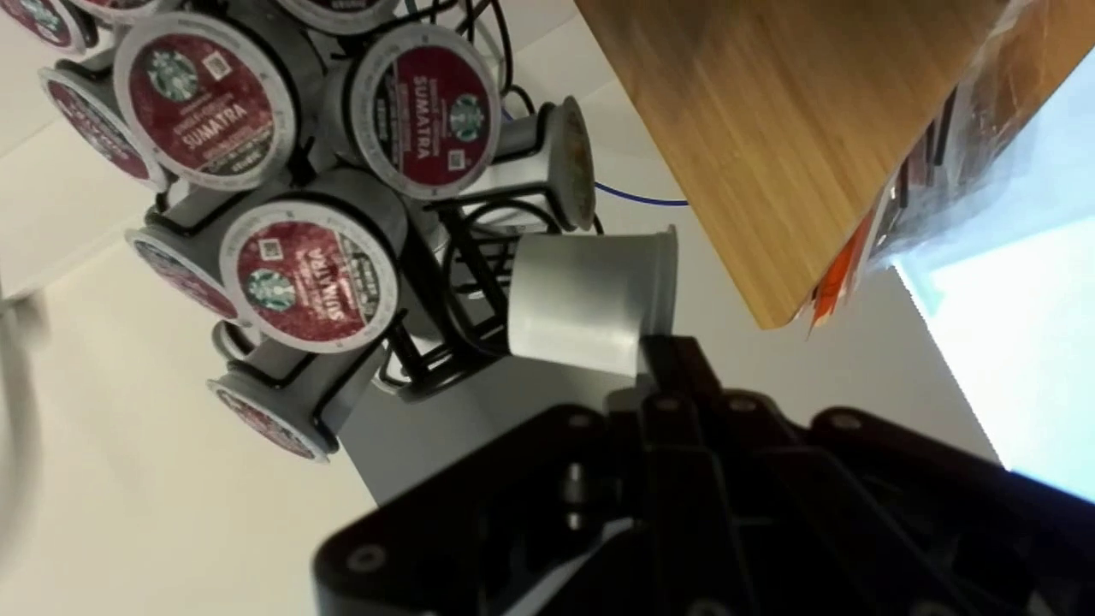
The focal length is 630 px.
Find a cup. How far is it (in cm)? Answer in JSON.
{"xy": [594, 281], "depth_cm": 17.6}
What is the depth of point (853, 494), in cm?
9.3
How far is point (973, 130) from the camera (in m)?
0.33
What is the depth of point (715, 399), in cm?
13.1
